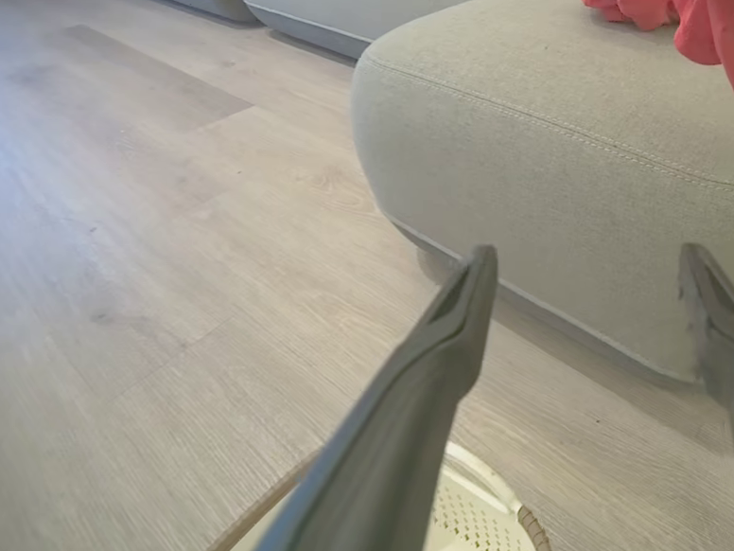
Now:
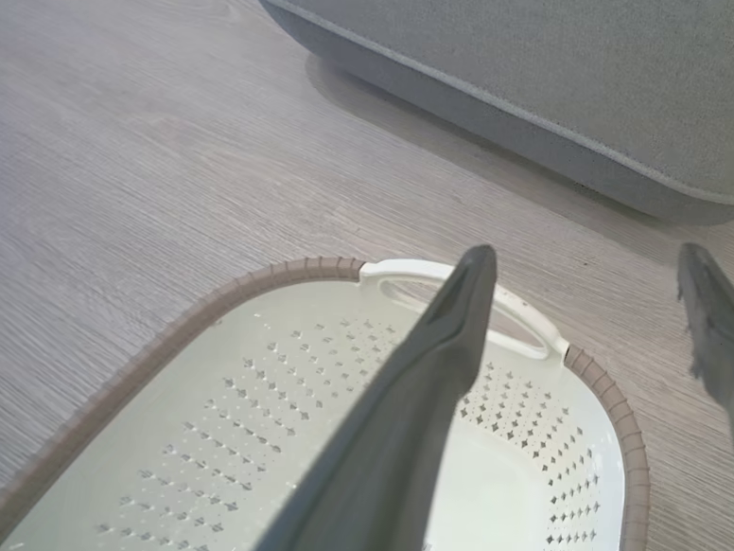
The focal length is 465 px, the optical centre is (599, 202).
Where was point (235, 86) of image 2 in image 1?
[368, 267]
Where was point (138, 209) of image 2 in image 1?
[296, 363]
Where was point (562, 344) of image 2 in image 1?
[516, 505]
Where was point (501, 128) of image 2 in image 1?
[534, 309]
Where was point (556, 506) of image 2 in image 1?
out of view
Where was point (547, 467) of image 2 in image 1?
out of view
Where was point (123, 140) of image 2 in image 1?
[294, 310]
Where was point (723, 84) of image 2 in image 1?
[662, 301]
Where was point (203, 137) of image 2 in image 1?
[343, 308]
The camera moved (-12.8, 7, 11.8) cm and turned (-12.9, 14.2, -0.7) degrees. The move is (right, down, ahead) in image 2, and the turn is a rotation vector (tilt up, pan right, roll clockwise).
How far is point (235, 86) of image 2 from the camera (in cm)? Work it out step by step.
Match in image 1: (368, 267)
Lens distortion: too large to triangulate
Depth by eye ≈ 49.4 cm
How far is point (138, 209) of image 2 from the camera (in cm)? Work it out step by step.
Match in image 1: (296, 363)
Lens distortion: too large to triangulate
Depth by eye ≈ 38.4 cm
